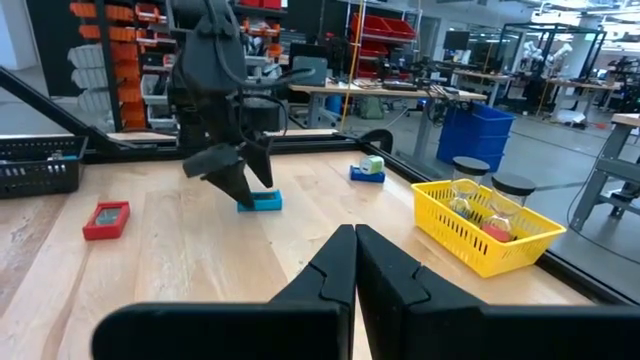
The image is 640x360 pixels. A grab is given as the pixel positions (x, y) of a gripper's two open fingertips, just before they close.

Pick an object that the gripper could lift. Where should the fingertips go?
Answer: [[78, 229], [139, 218]]

